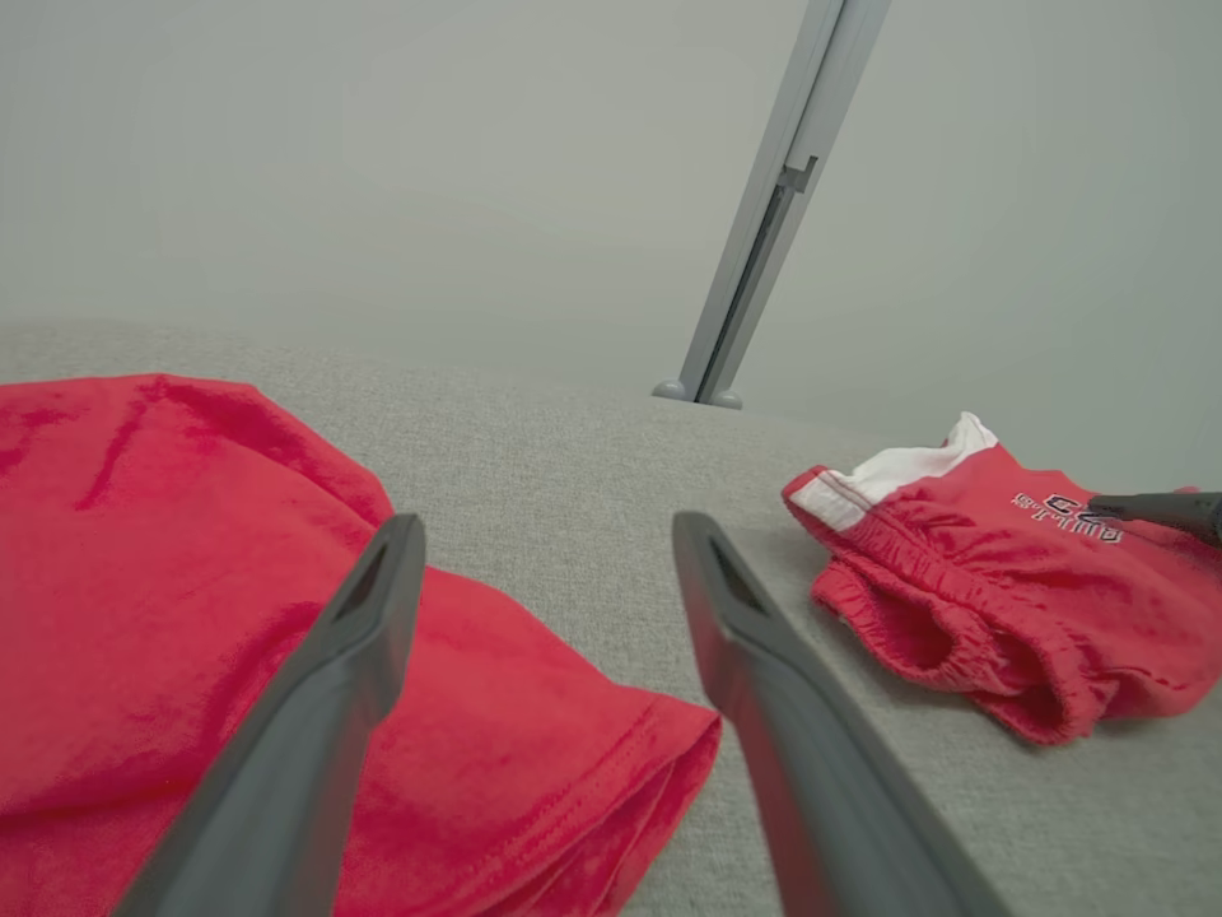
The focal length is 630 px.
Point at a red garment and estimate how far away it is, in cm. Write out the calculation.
Location: (1035, 606)
Opposite edges: (805, 474), (1205, 692)
Size in pixels = sqrt((1205 - 805)**2 + (692 - 474)**2) = 456 px
Real size ~ 17.0 cm
Depth = focal length * real size / size in pixels = 630 * 17.0 / 456 = 23.5 cm
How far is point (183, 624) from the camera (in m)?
0.142
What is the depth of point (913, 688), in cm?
22.9
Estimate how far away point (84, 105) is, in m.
0.559
